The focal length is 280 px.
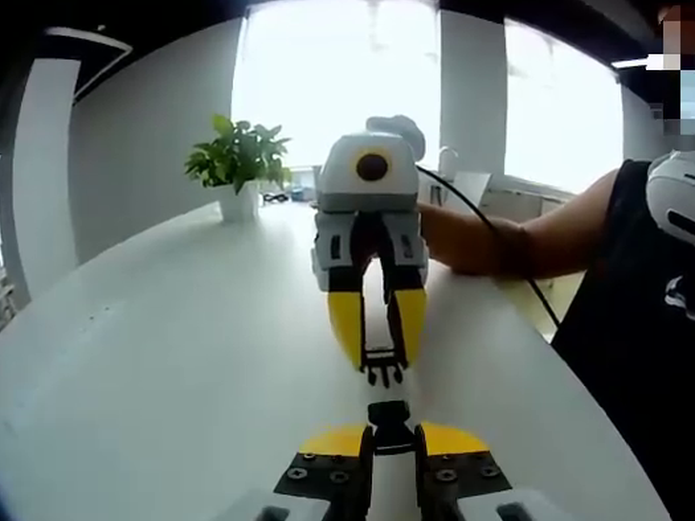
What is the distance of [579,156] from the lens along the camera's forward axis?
1.732m

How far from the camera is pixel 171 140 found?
2004 mm

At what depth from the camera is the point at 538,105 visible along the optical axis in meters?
1.678

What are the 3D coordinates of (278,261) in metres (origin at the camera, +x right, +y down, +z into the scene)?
(-0.119, -0.001, 0.476)

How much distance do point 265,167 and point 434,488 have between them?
2.913ft

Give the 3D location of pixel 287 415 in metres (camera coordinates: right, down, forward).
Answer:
(-0.045, 0.107, 0.172)

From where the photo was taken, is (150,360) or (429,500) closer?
(429,500)

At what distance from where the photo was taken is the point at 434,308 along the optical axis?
0.302 metres

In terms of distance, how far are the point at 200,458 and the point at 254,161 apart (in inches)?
32.27

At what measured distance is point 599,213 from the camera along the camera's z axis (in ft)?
0.840

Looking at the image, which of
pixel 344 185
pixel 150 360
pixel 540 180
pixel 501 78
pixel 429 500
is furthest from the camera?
pixel 540 180

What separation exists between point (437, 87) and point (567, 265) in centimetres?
208.7

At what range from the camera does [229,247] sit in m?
0.571

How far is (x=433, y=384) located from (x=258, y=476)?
14.5 cm

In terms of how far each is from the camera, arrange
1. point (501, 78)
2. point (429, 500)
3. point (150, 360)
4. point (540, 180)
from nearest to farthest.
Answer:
point (429, 500) < point (150, 360) < point (501, 78) < point (540, 180)

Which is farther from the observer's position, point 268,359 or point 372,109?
point 372,109

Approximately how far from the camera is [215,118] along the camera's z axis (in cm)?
78.9

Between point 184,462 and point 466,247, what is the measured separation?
386 millimetres

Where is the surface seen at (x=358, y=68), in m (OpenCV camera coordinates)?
(0.023, -1.556, 1.869)

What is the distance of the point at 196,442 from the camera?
144mm

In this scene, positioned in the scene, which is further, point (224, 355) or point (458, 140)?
point (458, 140)

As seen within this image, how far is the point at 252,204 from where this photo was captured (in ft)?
2.861

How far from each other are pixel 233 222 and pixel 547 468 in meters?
0.920
